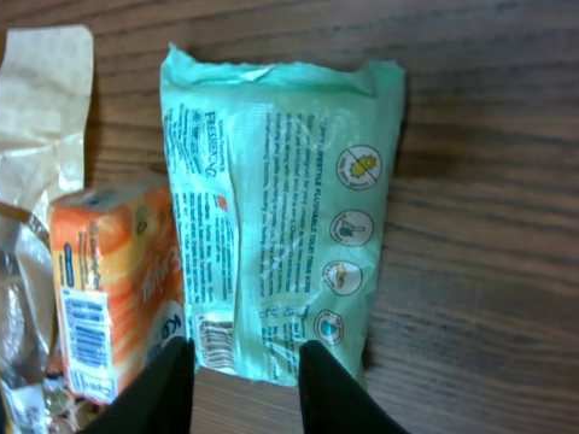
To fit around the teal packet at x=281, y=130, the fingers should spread 6.7 centimeters.
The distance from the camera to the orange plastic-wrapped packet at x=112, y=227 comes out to 11.5 centimeters.
